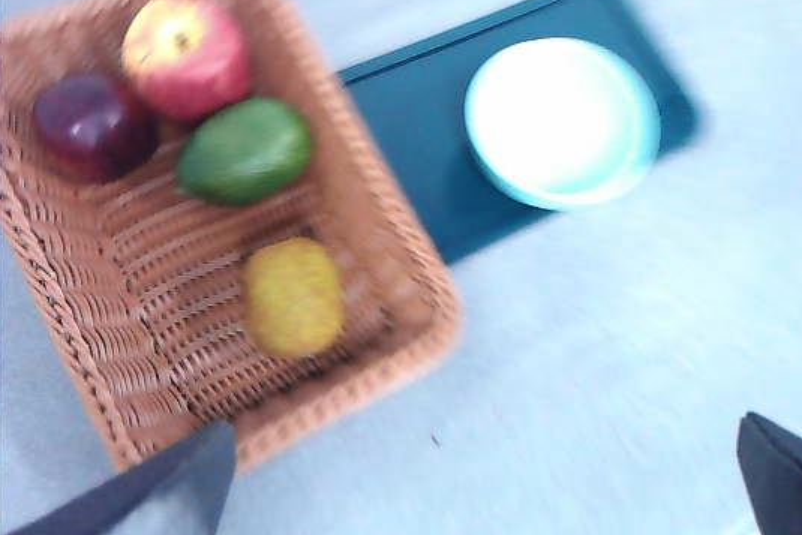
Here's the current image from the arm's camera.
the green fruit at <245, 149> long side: 8.3 cm
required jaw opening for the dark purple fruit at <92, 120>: 5.3 cm
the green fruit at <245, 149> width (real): 5.6 cm
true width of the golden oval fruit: 5.5 cm
